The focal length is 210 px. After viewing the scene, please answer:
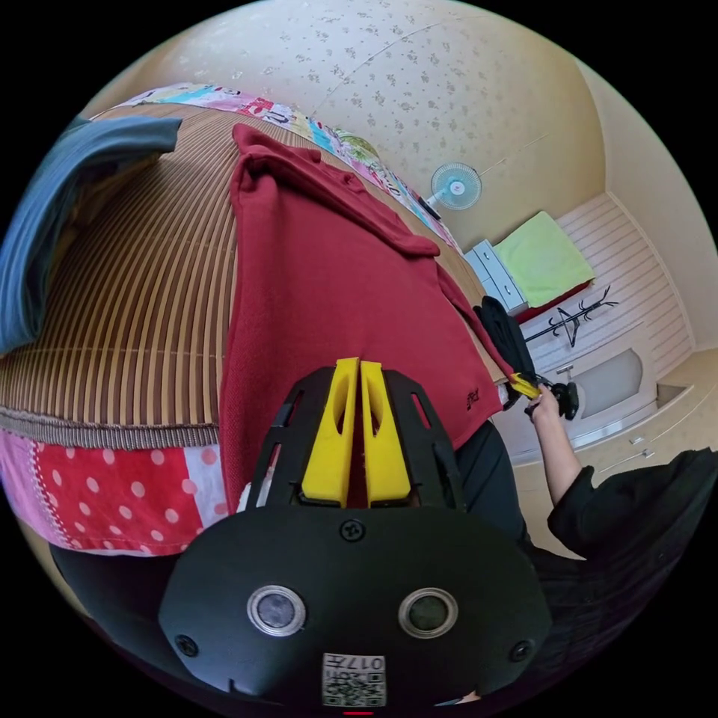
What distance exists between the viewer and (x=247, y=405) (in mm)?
117

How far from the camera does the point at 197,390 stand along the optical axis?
111mm

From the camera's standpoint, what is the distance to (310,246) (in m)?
0.23

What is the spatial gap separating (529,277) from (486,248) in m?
0.64

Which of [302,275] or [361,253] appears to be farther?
[361,253]

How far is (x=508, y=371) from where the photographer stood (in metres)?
0.63

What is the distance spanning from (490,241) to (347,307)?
2993 mm

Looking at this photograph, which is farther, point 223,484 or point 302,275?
point 302,275

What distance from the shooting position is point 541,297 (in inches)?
71.36

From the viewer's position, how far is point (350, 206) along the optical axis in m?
0.32

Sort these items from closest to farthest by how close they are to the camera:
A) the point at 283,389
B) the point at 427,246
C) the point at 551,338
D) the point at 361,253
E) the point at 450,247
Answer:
the point at 283,389
the point at 361,253
the point at 427,246
the point at 450,247
the point at 551,338

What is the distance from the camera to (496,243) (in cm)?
219.6

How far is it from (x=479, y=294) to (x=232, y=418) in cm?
123.9

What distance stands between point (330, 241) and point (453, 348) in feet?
0.92

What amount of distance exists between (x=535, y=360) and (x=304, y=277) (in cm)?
278.3

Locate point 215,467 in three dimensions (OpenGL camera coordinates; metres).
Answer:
(-0.090, -0.062, -0.102)

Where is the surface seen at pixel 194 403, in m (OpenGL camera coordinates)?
(-0.106, -0.024, -0.108)

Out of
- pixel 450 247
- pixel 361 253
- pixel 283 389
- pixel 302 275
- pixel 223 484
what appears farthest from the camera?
pixel 450 247

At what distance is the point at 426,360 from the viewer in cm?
29.7

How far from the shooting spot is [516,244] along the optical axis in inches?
75.74

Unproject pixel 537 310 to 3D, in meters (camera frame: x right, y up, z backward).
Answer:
(2.097, 0.673, -1.964)

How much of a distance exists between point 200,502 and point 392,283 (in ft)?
1.16

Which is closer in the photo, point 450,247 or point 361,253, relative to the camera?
point 361,253
